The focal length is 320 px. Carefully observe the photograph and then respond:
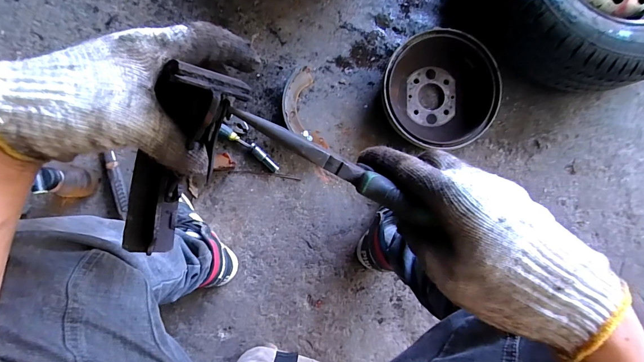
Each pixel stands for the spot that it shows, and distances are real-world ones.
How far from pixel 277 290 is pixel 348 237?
7.69 inches

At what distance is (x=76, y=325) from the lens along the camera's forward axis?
260 mm

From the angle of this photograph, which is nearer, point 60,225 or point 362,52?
point 60,225

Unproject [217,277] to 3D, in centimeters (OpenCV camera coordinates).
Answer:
(-19.7, 18.3, 61.0)

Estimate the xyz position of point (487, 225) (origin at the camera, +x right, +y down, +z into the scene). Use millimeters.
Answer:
(89, 24, 171)

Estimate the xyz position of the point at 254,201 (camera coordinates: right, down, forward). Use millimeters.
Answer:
(-150, 46, 716)

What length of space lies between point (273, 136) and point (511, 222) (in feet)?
0.464

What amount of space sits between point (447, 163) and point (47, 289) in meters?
0.318

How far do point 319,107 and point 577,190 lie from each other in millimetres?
642

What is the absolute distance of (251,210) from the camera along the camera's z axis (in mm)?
715

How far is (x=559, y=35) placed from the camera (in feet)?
1.969

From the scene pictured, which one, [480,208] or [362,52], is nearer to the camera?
[480,208]

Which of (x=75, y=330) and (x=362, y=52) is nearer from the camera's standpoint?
(x=75, y=330)

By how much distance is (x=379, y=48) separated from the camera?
0.738 m

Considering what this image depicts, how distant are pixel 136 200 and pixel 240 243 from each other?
0.436 metres

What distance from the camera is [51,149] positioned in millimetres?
180

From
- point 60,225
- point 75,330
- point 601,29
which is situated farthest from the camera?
point 601,29

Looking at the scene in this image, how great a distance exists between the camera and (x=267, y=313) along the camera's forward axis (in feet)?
2.318

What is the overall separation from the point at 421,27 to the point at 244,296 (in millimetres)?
735

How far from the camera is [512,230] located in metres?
0.168

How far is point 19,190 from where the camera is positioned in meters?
0.197

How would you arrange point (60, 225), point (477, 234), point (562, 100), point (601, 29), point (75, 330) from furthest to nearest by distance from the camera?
1. point (562, 100)
2. point (601, 29)
3. point (60, 225)
4. point (75, 330)
5. point (477, 234)

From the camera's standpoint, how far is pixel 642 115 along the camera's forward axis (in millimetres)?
756
